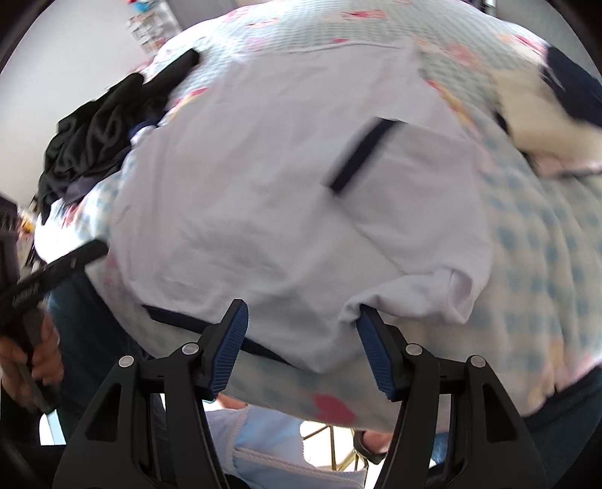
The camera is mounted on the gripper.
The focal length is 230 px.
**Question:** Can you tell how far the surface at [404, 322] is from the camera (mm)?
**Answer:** 124

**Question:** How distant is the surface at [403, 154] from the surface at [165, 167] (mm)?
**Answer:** 256

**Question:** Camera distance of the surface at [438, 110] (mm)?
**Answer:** 181

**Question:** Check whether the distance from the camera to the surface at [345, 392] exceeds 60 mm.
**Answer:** Yes

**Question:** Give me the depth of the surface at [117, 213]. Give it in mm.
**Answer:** 224

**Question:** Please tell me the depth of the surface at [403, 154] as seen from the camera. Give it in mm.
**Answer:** 132

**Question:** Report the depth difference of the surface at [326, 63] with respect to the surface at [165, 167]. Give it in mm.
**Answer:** 47

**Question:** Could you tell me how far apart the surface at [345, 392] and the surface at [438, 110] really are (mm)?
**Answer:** 268

